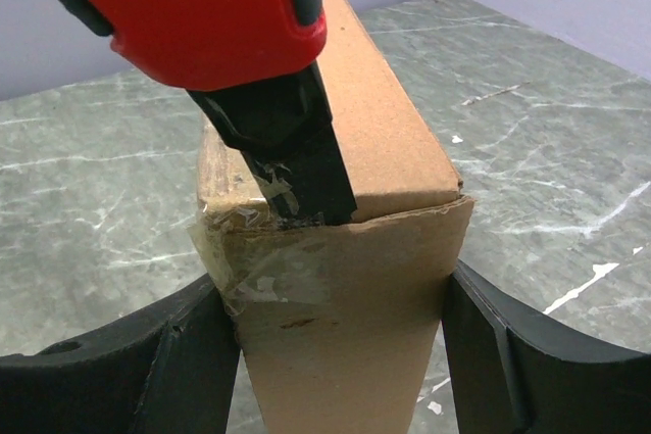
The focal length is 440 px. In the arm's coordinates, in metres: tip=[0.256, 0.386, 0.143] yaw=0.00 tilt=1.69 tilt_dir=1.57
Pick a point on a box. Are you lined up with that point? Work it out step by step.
Box: pixel (332, 290)
Going straight down, the gripper lands at: (349, 267)
Error right in the image ~ -0.003 m
Error up in the image ~ -0.030 m
Image right, in the arm's axes = (cos(yaw), sin(yaw)) = (cos(0.00), sin(0.00)) = (1.000, 0.000)
Image up, in the arm's axes = (-sin(yaw), cos(yaw)) = (0.000, 1.000)
Move = error right * image right + error up * image up = -0.003 * (1.000, 0.000) + (-0.030) * (0.000, 1.000) = (-0.003, -0.030) m
New position = tip + move = (0.256, 0.386) + (-0.003, -0.030) = (0.253, 0.356) m
Length of the move = sqrt((-0.003)**2 + (-0.030)**2) = 0.030 m
Lined up (within 0.02 m)? 0.030 >= 0.02, so no
